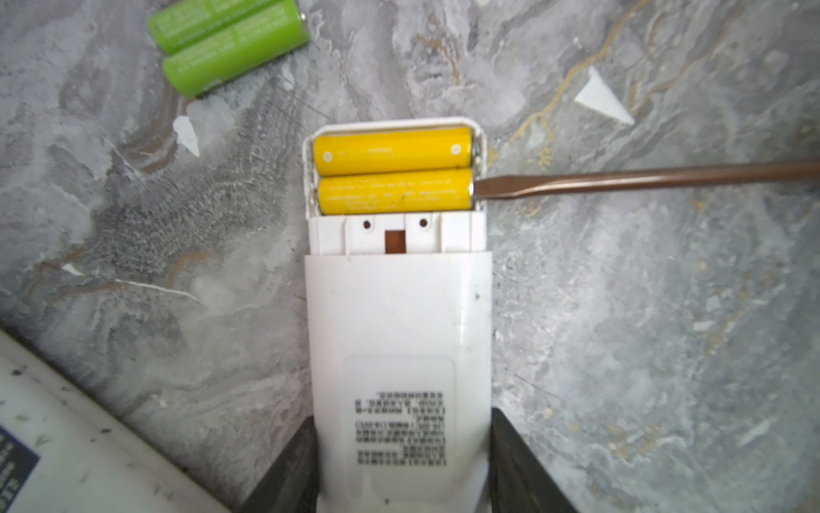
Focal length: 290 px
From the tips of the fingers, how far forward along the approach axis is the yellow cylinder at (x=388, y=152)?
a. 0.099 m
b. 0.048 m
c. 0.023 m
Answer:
c.
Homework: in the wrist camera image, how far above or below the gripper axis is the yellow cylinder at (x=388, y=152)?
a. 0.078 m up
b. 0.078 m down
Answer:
a.
